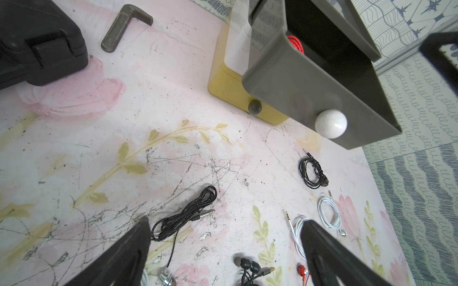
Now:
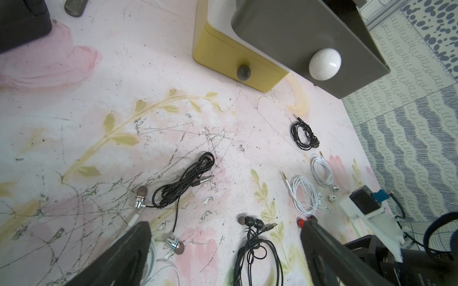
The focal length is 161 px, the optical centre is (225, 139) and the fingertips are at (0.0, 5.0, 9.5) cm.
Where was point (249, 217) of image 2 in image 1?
[245, 259]
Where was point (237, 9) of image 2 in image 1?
[247, 71]
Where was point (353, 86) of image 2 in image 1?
[362, 141]
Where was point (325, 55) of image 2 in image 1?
[331, 117]
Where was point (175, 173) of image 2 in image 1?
[177, 205]
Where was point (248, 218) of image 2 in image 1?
[244, 260]
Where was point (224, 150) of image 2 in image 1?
[228, 184]
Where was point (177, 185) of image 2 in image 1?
[177, 219]
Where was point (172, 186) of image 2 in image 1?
[172, 220]
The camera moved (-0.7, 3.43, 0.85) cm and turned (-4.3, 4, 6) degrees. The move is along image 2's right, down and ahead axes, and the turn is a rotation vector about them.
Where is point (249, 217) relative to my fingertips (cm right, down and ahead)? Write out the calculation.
In image 1: (245, 259)
Lens distortion: small, but non-square pixels can throw off triangulation
Depth by eye: about 24.4 cm
Right of the camera: about 3.6 cm
Down from the camera: about 11.2 cm
Offset = (right, down, depth) - fingertips = (3.6, 11.2, 24.4) - (0.0, 5.0, 9.5) = (3.6, 6.2, 14.9) cm
Between the fingers? no
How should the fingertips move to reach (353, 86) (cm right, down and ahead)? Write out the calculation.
In image 1: (362, 141)
Lens distortion: small, but non-square pixels can throw off triangulation
Depth by eye: about 21.5 cm
Right of the camera: about 17.1 cm
Down from the camera: about -6.7 cm
Offset = (right, down, depth) - fingertips = (17.1, -6.7, 21.5) - (0.0, 5.0, 9.5) = (17.1, -11.7, 12.0) cm
Between the fingers? no
